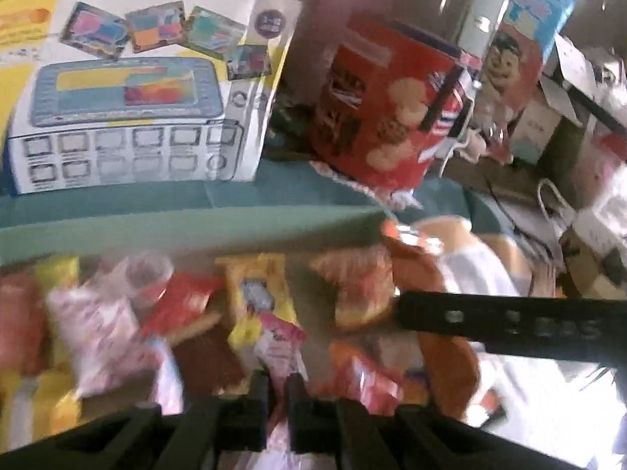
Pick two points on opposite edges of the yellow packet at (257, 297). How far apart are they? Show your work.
True span: about 5.1 cm
Opposite edges: (229, 302), (289, 292)
Apparent span = sqrt((289 - 229)^2 + (302 - 292)^2) = 61 px
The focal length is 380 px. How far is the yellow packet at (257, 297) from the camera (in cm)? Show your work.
Distance = focal length * true span / apparent span = 380 * 5.1 / 61 = 31.8 cm
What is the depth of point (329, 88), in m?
0.457
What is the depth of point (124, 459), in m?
0.067
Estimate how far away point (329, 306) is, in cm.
33.5
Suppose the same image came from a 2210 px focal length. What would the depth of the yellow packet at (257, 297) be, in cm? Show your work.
Distance = focal length * true span / apparent span = 2210 * 5.1 / 61 = 184.8 cm
